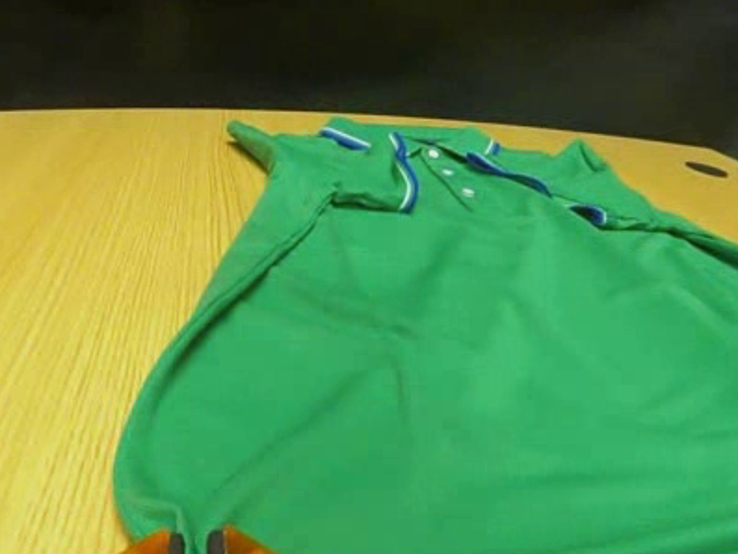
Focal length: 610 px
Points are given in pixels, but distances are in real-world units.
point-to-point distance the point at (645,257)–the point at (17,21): 66.3 cm
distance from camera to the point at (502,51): 65.8 cm
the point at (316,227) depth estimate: 33.4 cm
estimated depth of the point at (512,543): 16.0 cm
